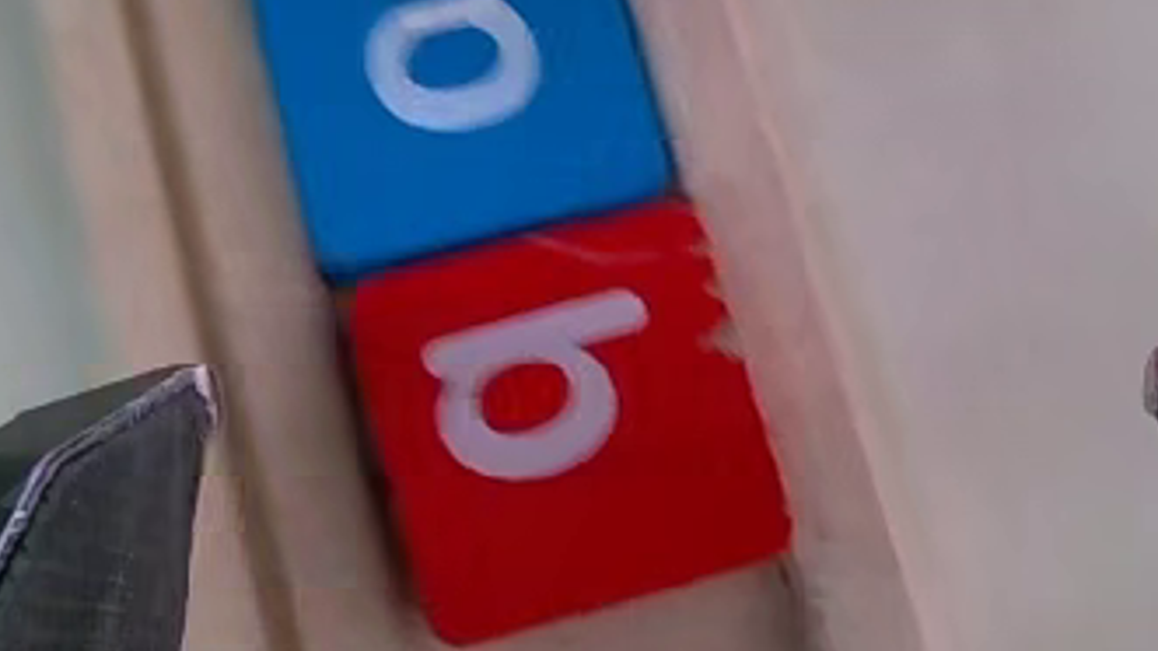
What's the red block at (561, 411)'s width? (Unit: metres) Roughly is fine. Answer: 0.03
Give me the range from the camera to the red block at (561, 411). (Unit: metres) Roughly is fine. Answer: 0.11
